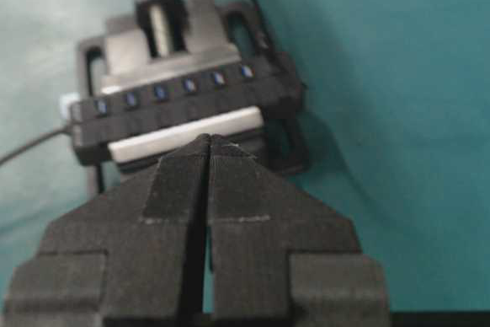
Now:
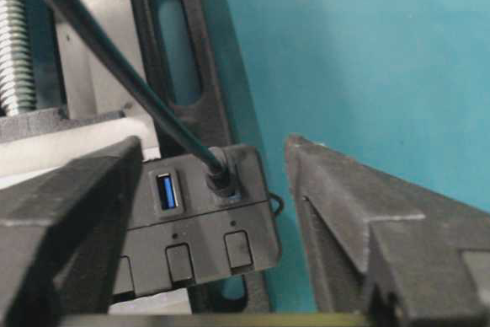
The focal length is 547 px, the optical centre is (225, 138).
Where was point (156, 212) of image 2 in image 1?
[239, 78]
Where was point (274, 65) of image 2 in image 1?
[300, 49]
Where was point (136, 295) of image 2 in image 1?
[231, 111]
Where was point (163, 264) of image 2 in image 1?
[244, 98]
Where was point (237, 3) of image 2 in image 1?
[277, 24]
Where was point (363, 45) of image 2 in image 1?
[351, 36]
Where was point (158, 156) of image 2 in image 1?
[238, 59]
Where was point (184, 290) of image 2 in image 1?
[255, 107]
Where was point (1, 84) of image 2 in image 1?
[158, 46]
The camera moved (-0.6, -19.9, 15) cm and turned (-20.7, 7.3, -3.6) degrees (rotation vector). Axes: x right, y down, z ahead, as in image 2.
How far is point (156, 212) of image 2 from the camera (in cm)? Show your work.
Same point in image 1: (239, 78)
Lens distortion: small
Corrected for the turn = (239, 78) rotated by (20.7, -7.3, 3.6) degrees = (177, -142)
Parallax in y = -142 − 212 = -354 px
Pixels from centre = -142 − 138 = -280 px
Depth = (focal length × move down − pixels from centre × move ahead) / parallax = (547 × (-19.9) − (-280) × 15) / (-354) = (-10885.3 − (-4200)) / (-354) = -6685.3 / (-354) = 18.9 cm
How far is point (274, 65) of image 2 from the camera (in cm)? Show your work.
Same point in image 1: (300, 49)
Lens distortion: small
Corrected for the turn = (300, 49) rotated by (20.7, -7.3, 3.6) degrees = (247, -171)
Parallax in y = -171 − 65 = -236 px
Pixels from centre = -171 − 138 = -309 px
Depth = (focal length × move down − pixels from centre × move ahead) / parallax = (547 × (-19.9) − (-309) × 15) / (-236) = (-10885.3 − (-4635)) / (-236) = -6250.3 / (-236) = 26.5 cm
